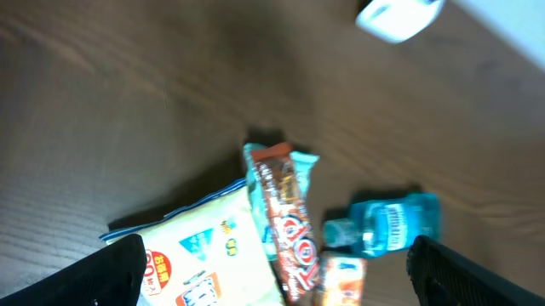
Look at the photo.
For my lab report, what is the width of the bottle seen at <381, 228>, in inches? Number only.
2.6
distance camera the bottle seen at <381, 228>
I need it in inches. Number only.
13.1
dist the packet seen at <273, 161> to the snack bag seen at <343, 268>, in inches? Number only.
6.1
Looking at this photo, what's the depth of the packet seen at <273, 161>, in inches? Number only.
11.0
